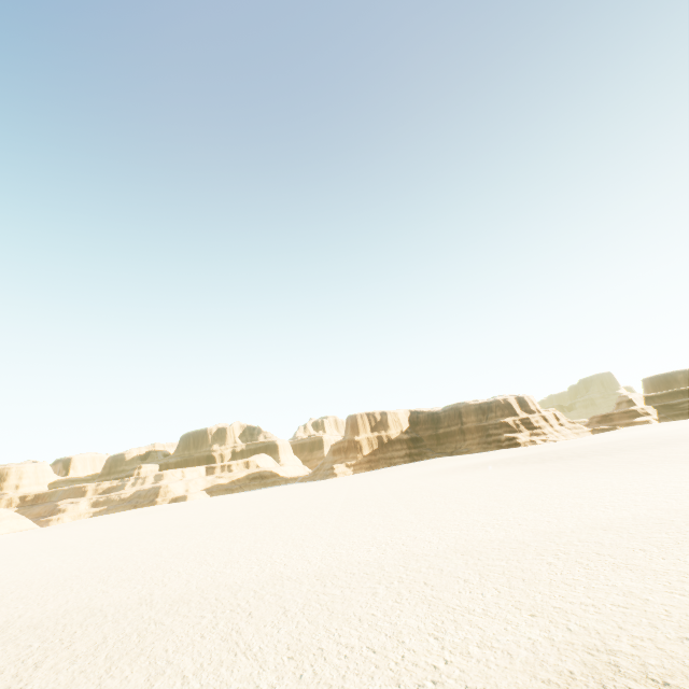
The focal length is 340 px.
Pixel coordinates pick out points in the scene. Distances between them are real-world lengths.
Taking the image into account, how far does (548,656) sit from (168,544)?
20.8m

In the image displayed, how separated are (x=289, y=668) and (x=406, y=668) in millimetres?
1701

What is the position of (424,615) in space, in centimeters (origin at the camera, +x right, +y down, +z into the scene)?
(135, 457, 581)

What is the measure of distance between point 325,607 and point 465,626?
2869 millimetres

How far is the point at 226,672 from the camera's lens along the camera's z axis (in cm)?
505

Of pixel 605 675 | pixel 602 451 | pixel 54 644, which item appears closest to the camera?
pixel 605 675

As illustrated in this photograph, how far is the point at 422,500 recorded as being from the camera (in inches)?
795

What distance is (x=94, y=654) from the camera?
6.44 meters

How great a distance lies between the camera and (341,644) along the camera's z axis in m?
5.31

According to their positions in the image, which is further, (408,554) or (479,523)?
(479,523)

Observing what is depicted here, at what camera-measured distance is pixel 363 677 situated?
14.4 feet

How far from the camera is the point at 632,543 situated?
758 cm

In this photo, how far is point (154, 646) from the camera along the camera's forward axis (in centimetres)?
634

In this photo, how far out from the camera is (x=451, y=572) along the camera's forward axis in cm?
763

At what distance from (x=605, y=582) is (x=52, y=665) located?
9.91 meters

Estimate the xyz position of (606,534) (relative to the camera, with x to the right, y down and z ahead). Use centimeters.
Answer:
(643, 466, 845)

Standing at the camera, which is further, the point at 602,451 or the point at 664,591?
the point at 602,451

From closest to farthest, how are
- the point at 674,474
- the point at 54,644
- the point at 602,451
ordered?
the point at 54,644, the point at 674,474, the point at 602,451

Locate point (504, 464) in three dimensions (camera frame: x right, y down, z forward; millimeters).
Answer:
(17707, 13295, 38156)

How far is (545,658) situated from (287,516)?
845 inches

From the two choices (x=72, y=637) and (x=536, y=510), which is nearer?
(x=72, y=637)

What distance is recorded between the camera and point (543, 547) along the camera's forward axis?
8.27m

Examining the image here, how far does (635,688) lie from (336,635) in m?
3.95
